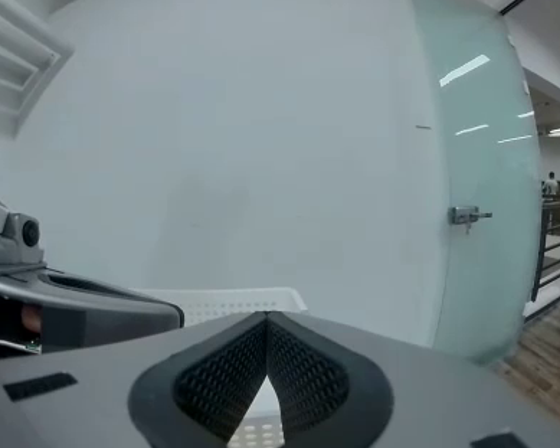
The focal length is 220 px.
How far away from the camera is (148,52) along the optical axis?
0.732m

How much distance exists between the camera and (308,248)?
2.950ft

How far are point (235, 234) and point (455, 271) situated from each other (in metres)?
0.981

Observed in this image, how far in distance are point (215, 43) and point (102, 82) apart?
0.588 m

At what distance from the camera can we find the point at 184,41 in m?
0.737

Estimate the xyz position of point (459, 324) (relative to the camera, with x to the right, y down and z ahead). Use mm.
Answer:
(885, 515, 872)

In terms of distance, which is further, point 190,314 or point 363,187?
point 363,187

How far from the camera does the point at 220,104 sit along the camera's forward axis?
31.36 inches

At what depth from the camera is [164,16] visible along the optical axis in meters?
0.704

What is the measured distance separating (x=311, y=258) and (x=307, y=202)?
0.234m

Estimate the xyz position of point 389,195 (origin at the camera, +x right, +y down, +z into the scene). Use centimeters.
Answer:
(47.6, -11.8, 88.8)

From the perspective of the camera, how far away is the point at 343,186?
87.3cm

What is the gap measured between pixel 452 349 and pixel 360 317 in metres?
0.573

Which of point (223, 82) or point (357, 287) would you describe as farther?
point (357, 287)

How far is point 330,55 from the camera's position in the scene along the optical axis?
0.789 metres

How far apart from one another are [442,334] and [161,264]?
4.394ft

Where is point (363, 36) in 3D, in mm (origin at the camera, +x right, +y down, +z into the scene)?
(407, -869, 780)

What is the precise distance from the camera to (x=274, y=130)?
0.826 m

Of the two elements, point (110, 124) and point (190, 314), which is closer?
point (190, 314)

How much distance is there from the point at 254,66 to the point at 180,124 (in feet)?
1.310

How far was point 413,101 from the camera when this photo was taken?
32.90 inches
